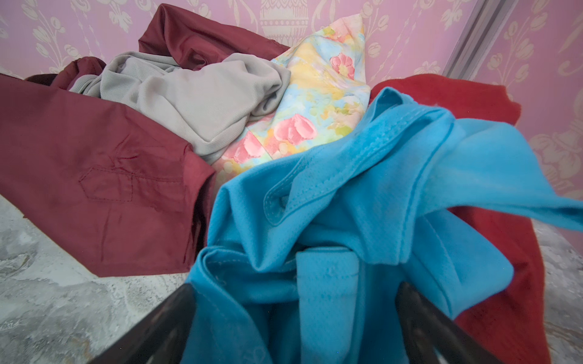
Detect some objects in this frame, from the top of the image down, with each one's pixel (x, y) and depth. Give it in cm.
1. maroon garment: [195, 41], 28.7 cm
2. maroon garment: [65, 80], 23.9 cm
3. floral fabric: [327, 95], 20.1 cm
4. maroon garment: [464, 98], 19.1 cm
5. gray cloth: [209, 107], 18.6 cm
6. maroon garment: [122, 193], 17.6 cm
7. red cloth: [509, 324], 13.8 cm

